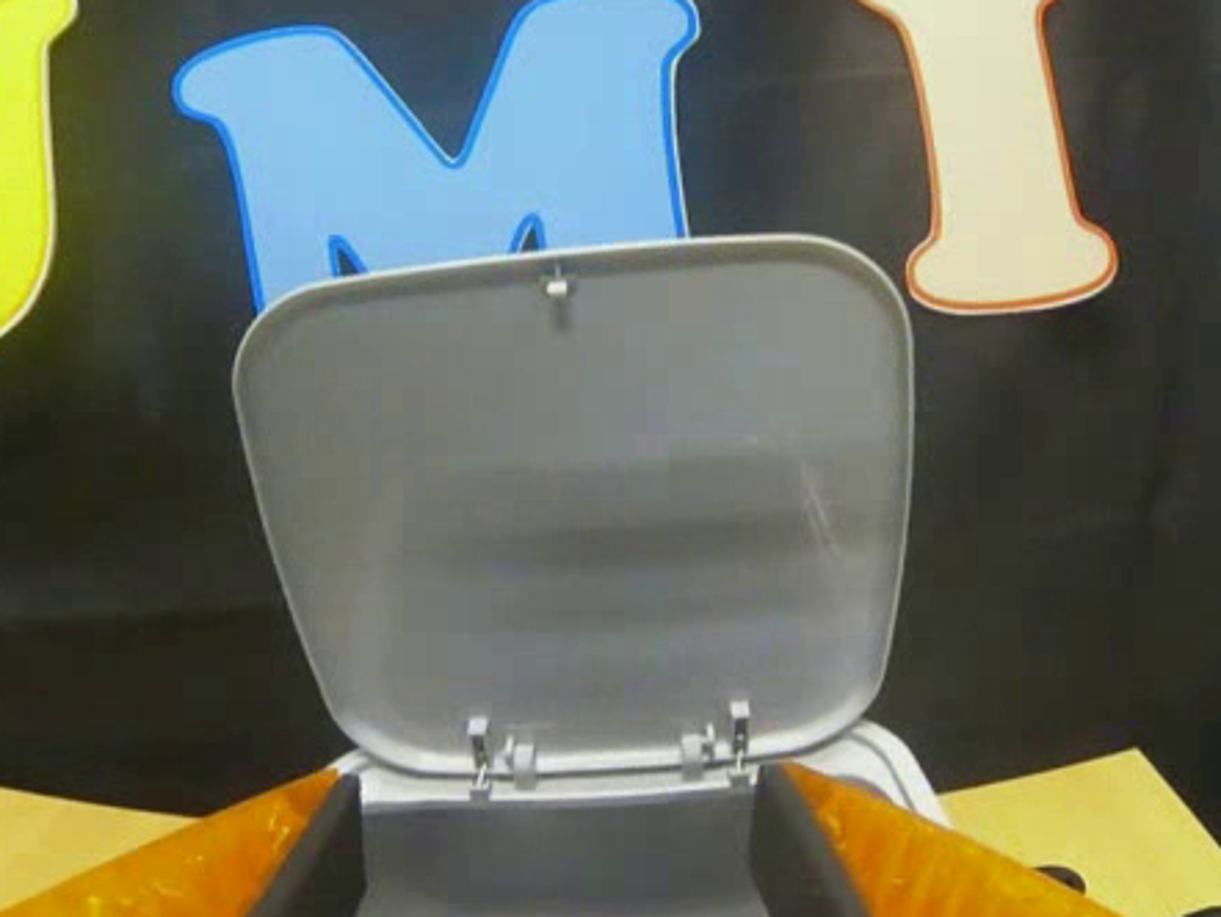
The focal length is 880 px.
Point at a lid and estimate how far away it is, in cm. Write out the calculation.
Location: (573, 435)
Edge pixels: (269, 536), (907, 484)
Apparent span = sqrt((907 - 269)^2 + (536 - 484)^2) = 640 px
Actual span ≈ 19.4 cm
Depth = focal length * actual span / apparent span = 880 * 19.4 / 640 = 26.7 cm
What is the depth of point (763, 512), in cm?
25.4
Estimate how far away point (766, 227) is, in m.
0.519
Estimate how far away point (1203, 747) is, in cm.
56.8
